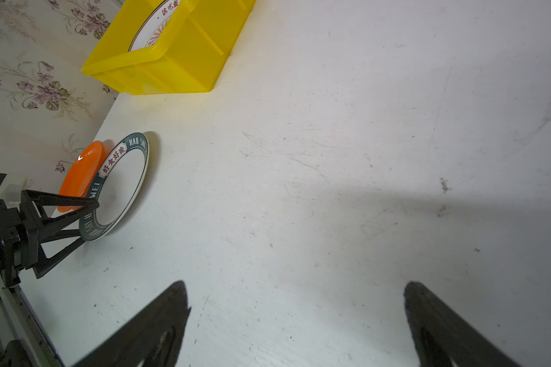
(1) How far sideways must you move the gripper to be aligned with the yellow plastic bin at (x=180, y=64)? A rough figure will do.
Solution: 0.16 metres left.
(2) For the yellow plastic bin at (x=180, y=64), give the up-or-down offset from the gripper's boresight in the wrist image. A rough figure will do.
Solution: 0.06 metres up.
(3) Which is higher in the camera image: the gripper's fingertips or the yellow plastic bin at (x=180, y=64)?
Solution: The yellow plastic bin at (x=180, y=64).
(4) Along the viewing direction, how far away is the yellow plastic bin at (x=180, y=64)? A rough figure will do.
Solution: 0.32 metres.
